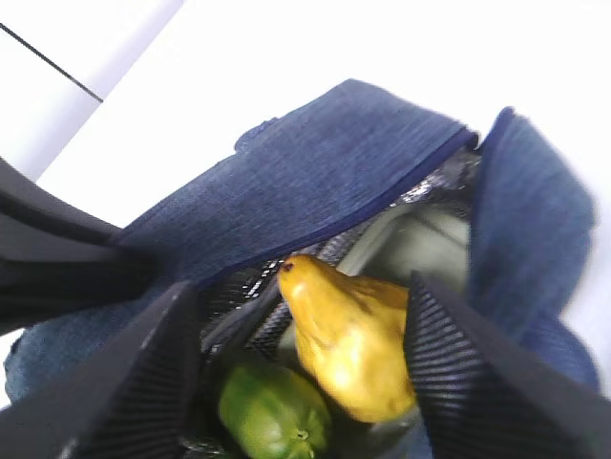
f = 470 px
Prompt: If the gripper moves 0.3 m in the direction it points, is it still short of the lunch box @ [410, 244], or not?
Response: nope

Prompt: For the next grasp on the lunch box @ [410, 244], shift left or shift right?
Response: right

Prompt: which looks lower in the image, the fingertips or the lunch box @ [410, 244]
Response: the fingertips

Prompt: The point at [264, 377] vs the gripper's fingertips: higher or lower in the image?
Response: lower

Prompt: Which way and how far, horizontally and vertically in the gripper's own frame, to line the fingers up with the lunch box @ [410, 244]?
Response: right by 0.070 m, down by 0.066 m

